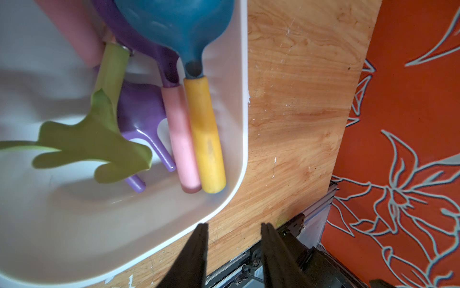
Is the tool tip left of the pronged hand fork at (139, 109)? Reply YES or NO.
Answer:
NO
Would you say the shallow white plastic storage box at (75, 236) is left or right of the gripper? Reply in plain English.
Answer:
It's left for the shallow white plastic storage box at (75, 236).
